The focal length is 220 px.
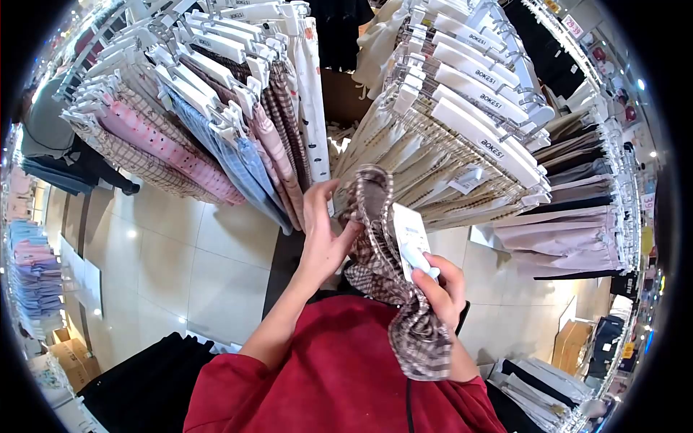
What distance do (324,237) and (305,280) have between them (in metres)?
0.063

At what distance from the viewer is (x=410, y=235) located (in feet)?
0.797

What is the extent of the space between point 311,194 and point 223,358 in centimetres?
29.6

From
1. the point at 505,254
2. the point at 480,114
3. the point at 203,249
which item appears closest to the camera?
the point at 480,114

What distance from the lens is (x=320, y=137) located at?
1.601 feet

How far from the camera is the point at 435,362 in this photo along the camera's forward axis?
0.176 metres

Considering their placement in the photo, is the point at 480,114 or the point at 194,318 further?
the point at 194,318

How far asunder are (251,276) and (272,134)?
122.2cm

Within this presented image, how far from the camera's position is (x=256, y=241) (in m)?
1.259

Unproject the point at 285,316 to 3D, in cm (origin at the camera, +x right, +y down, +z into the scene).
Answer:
(-7.0, 13.8, 29.5)

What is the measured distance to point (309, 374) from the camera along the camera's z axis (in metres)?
0.253

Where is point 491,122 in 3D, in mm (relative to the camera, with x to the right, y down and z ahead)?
(220, -138, 228)

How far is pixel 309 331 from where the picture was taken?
1.198ft

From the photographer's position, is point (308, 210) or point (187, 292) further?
point (187, 292)

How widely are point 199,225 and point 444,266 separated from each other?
164.2cm

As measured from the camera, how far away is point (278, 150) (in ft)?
1.058

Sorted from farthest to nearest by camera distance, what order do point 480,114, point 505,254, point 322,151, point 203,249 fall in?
1. point 505,254
2. point 203,249
3. point 322,151
4. point 480,114

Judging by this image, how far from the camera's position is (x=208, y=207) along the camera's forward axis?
1439 mm

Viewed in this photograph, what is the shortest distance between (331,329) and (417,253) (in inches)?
9.55

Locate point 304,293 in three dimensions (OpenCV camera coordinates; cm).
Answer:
(-4.2, 10.1, 29.7)

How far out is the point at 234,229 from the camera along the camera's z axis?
128.9 centimetres

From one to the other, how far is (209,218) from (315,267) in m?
1.428

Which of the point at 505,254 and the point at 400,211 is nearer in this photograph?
the point at 400,211
